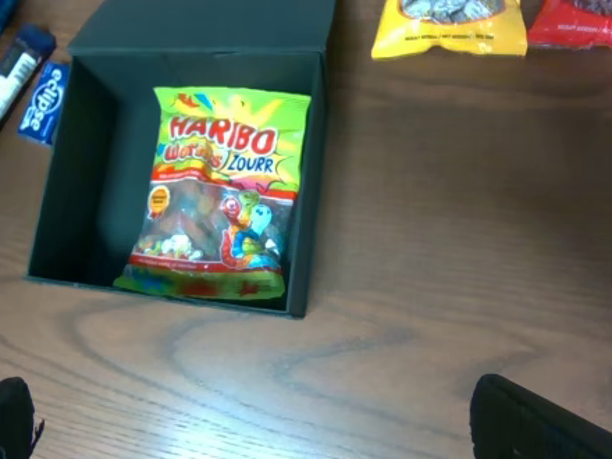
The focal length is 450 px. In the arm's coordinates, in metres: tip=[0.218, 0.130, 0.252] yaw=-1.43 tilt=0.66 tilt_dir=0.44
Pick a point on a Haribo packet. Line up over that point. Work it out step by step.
Haribo packet: at (577, 22)
Going straight down, the gripper lands at: (324, 359)
Gap right in the image ≈ 0.191 m
Gap up in the image ≈ 0.240 m
Image right, in the arm's axes = (cos(yaw), sin(yaw)) = (cos(-1.43), sin(-1.43)) = (0.140, -0.990)
Image up, in the arm's axes = (-sin(yaw), cos(yaw)) = (0.990, 0.140)
Move = gap right * image right + gap up * image up = 0.191 * (0.140, -0.990) + 0.240 * (0.990, 0.140) = (0.264, -0.155) m
Goal = tip + move = (0.218, 0.130) + (0.264, -0.155) = (0.482, -0.025) m
Distance to move = sqrt(0.264^2 + (-0.155)^2) = 0.306 m
Lined up before moving (within 0.02 m)? 0.306 >= 0.02, so no
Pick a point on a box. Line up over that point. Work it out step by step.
Box: at (152, 43)
Going straight down, the gripper lands at: (324, 359)
Gap right in the image ≈ -0.115 m
Gap up in the image ≈ 0.230 m
Image right, in the arm's axes = (cos(yaw), sin(yaw)) = (cos(-1.43), sin(-1.43)) = (0.140, -0.990)
Image up, in the arm's axes = (-sin(yaw), cos(yaw)) = (0.990, 0.140)
Move = gap right * image right + gap up * image up = -0.115 * (0.140, -0.990) + 0.230 * (0.990, 0.140) = (0.212, 0.146) m
Goal = tip + move = (0.218, 0.130) + (0.212, 0.146) = (0.430, 0.276) m
Distance to move = sqrt(0.212^2 + 0.146^2) = 0.257 m
Lined up before moving (within 0.02 m)? 0.257 >= 0.02, so no
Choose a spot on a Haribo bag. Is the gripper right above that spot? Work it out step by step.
Haribo bag: at (226, 178)
Going straight down, the gripper lands at: (324, 359)
Gap right in the image ≈ -0.074 m
Gap up in the image ≈ 0.145 m
Image right, in the arm's axes = (cos(yaw), sin(yaw)) = (cos(-1.43), sin(-1.43)) = (0.140, -0.990)
Image up, in the arm's axes = (-sin(yaw), cos(yaw)) = (0.990, 0.140)
Move = gap right * image right + gap up * image up = -0.074 * (0.140, -0.990) + 0.145 * (0.990, 0.140) = (0.133, 0.094) m
Goal = tip + move = (0.218, 0.130) + (0.133, 0.094) = (0.351, 0.224) m
Distance to move = sqrt(0.133^2 + 0.094^2) = 0.163 m
Lined up (within 0.02 m)? 0.163 >= 0.02, so no
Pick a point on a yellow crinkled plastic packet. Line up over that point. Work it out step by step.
Yellow crinkled plastic packet: at (476, 27)
Going straight down, the gripper lands at: (324, 359)
Gap right in the image ≈ 0.123 m
Gap up in the image ≈ 0.246 m
Image right, in the arm's axes = (cos(yaw), sin(yaw)) = (cos(-1.43), sin(-1.43)) = (0.140, -0.990)
Image up, in the arm's axes = (-sin(yaw), cos(yaw)) = (0.990, 0.140)
Move = gap right * image right + gap up * image up = 0.123 * (0.140, -0.990) + 0.246 * (0.990, 0.140) = (0.261, -0.087) m
Goal = tip + move = (0.218, 0.130) + (0.261, -0.087) = (0.479, 0.043) m
Distance to move = sqrt(0.261^2 + (-0.087)^2) = 0.275 m
Lined up before moving (within 0.02 m)? 0.275 >= 0.02, so no
